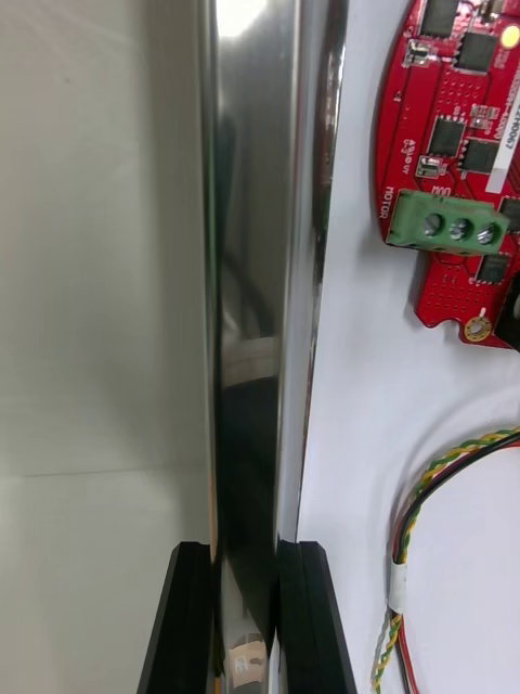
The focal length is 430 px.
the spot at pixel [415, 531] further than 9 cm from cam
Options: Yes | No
Yes
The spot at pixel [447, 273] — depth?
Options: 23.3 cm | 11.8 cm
11.8 cm
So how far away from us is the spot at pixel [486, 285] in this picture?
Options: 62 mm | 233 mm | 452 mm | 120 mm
120 mm
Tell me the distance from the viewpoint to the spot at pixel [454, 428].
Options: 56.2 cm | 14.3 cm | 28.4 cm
14.3 cm
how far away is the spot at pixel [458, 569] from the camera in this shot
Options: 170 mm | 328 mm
170 mm
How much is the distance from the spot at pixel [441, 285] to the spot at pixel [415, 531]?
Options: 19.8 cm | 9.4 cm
9.4 cm
